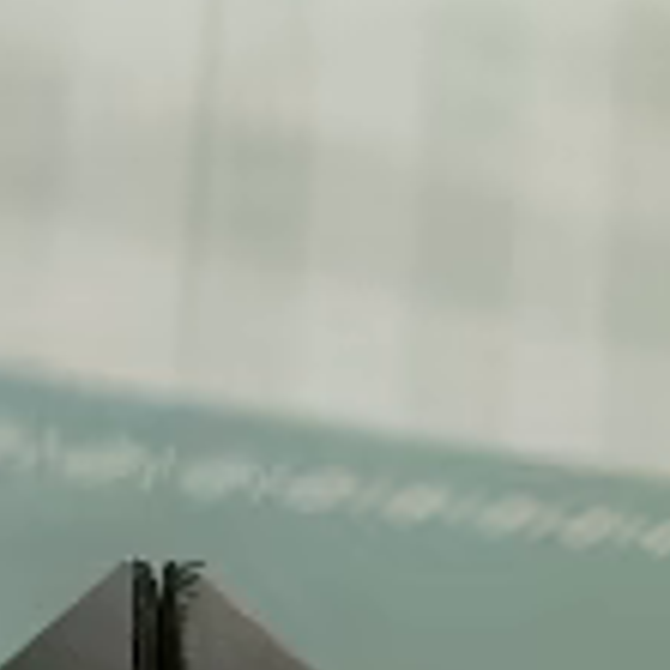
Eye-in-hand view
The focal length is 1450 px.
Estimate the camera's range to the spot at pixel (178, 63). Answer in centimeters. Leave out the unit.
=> 39.2
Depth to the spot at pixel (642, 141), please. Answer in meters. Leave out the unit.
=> 0.498
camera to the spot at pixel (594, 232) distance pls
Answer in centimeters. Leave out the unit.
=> 48.0
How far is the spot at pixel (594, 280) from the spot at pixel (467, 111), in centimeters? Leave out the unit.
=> 7.1
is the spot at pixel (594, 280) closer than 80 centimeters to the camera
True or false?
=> True.
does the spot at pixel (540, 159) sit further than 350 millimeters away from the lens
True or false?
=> True.
